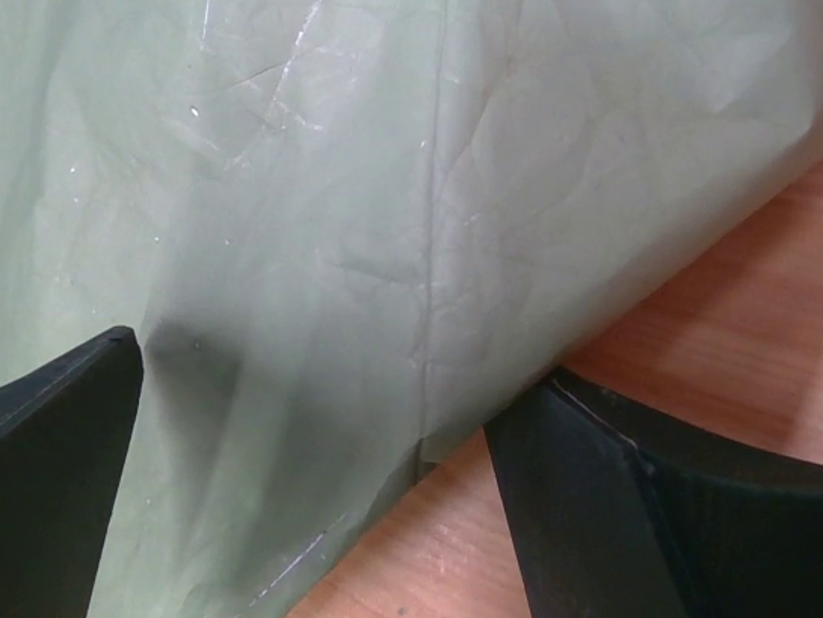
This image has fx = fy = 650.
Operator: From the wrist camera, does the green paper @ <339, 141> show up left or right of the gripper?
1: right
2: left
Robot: 1: right
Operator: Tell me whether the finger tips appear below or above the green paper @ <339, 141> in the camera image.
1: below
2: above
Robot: 1: below
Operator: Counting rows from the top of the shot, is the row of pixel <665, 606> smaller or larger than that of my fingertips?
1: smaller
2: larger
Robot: 2: larger
